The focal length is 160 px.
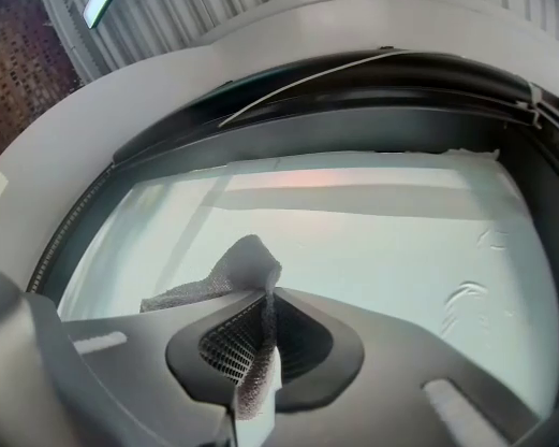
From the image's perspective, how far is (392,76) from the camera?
0.100 meters

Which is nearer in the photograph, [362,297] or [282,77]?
[362,297]

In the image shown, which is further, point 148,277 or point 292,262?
point 148,277

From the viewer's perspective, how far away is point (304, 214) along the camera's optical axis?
0.154 m

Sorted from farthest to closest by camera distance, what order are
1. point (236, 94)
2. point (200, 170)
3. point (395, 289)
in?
1. point (200, 170)
2. point (236, 94)
3. point (395, 289)

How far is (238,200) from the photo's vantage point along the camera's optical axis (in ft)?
0.634

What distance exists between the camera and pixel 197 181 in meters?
0.254

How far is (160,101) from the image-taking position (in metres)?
0.464

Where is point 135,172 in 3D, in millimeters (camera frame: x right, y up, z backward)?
(-386, 131, -333)

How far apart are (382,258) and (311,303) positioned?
6.7cm

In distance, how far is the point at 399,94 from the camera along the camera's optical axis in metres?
0.092

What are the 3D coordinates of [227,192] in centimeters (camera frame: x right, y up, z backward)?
(-6.9, 4.1, -20.8)

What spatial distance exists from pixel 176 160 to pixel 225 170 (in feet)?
0.394

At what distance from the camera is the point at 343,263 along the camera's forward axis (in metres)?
0.118

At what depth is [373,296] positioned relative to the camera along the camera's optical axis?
0.326ft

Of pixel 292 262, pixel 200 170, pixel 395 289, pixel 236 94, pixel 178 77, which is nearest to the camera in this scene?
pixel 395 289

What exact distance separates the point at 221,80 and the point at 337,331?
121.1 centimetres

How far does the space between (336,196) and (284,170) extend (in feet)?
0.258

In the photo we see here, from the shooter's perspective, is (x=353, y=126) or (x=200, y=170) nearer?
(x=353, y=126)

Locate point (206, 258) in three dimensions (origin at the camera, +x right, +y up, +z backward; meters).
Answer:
(-0.074, -0.037, -0.157)

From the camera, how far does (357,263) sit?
0.378 ft

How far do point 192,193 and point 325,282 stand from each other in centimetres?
22.8

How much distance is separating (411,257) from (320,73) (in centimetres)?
18.3
